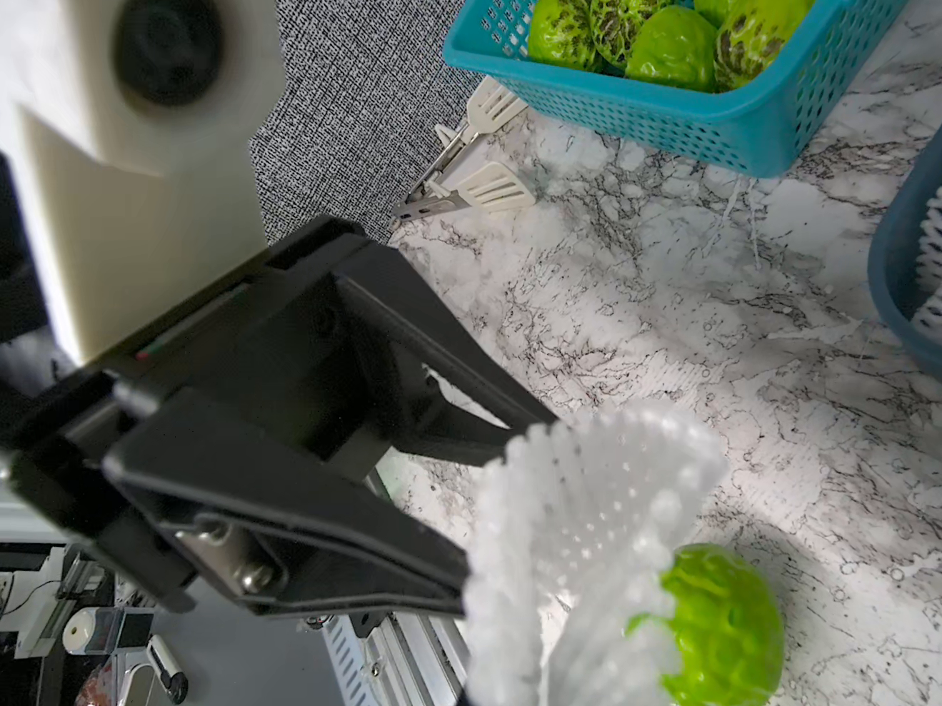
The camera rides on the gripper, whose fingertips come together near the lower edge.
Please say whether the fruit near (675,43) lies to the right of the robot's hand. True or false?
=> true
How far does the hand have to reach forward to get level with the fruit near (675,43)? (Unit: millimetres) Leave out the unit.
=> 331
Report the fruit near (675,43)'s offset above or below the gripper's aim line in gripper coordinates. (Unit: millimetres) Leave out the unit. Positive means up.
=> 147
